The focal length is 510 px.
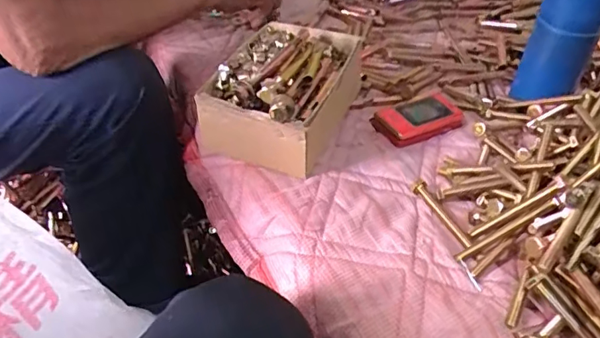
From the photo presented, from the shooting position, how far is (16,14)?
1.678 feet

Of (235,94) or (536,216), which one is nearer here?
(536,216)

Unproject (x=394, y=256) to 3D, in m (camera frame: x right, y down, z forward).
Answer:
(0.086, 0.080, 0.465)

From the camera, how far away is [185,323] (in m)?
0.339

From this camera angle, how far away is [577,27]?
1.931 ft

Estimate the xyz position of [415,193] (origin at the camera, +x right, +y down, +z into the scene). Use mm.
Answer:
(121, 26, 533)

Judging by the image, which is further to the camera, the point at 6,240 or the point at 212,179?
the point at 212,179

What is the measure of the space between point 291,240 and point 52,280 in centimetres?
24.9

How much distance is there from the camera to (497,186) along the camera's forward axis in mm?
513

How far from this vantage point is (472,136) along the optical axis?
60.4 centimetres

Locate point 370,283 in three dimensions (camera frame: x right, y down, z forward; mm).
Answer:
(61, 98, 440)

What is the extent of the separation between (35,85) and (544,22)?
0.591 metres

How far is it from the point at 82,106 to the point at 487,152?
462mm

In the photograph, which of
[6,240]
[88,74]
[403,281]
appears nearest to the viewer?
[403,281]

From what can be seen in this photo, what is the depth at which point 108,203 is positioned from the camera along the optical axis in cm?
67.3

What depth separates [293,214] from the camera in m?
0.495

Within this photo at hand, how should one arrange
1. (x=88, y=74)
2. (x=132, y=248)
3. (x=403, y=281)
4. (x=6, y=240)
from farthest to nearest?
1. (x=132, y=248)
2. (x=88, y=74)
3. (x=6, y=240)
4. (x=403, y=281)

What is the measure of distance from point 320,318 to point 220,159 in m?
0.224

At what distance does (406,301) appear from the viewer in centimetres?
42.7

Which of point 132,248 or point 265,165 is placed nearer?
point 265,165

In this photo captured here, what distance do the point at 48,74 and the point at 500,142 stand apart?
52.4cm

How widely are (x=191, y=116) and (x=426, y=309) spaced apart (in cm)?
43.3

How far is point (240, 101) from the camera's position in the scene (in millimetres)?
544
